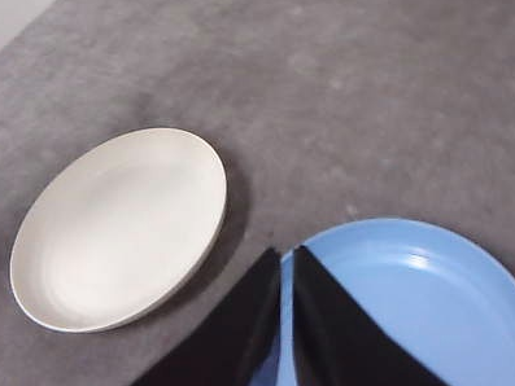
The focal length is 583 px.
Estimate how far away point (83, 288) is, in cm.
48.7
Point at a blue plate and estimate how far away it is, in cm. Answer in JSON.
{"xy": [429, 336], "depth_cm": 37.2}
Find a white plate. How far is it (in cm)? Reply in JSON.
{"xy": [120, 228], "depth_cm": 51.8}
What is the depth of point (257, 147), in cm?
53.4
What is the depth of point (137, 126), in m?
0.612
